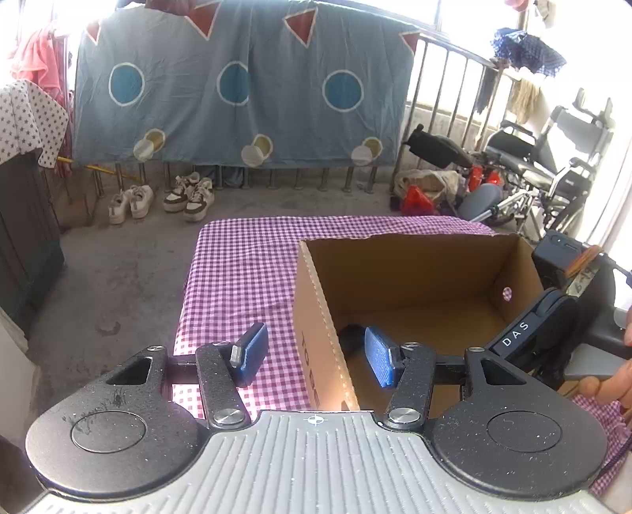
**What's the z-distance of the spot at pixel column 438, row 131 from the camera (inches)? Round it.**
Its depth is about 59 in.

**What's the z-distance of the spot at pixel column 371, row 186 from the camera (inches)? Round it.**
Its depth is about 65 in.

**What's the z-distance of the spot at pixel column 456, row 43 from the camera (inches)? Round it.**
Its depth is about 45 in.

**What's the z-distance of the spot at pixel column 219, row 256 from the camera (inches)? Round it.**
Its depth is about 15 in.

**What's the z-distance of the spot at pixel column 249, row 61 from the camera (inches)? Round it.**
Its depth is about 42 in.

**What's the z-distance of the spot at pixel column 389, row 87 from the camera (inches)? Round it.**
Its depth is about 50 in.

